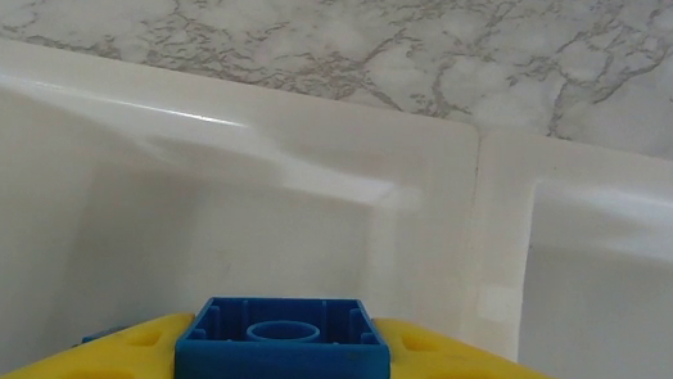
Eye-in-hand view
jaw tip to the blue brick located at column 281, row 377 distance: 2.1 cm
